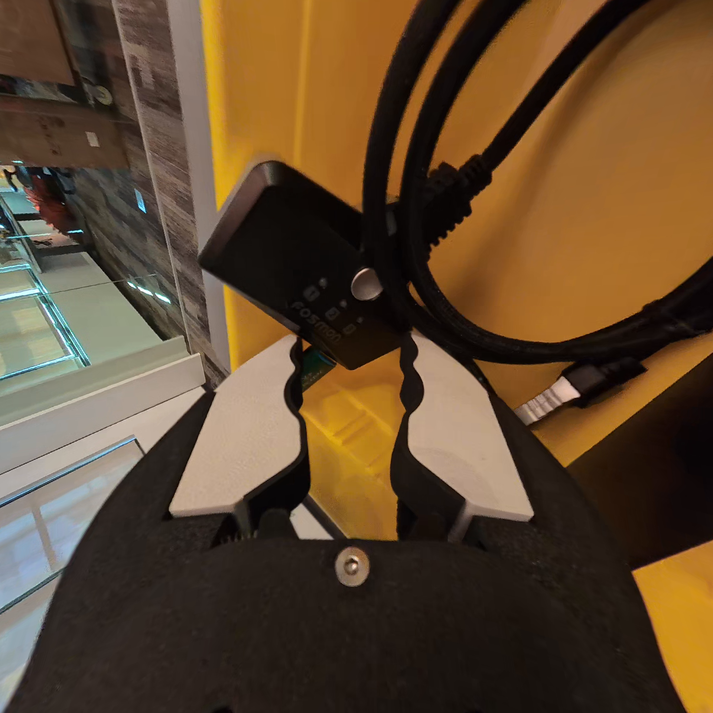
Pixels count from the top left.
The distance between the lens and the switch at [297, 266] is 9.7 cm.
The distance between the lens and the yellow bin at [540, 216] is 12.3 cm.
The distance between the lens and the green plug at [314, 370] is 13.7 cm.
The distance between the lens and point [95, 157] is 215.8 cm.
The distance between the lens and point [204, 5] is 6.9 cm.
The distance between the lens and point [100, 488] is 232.5 cm.
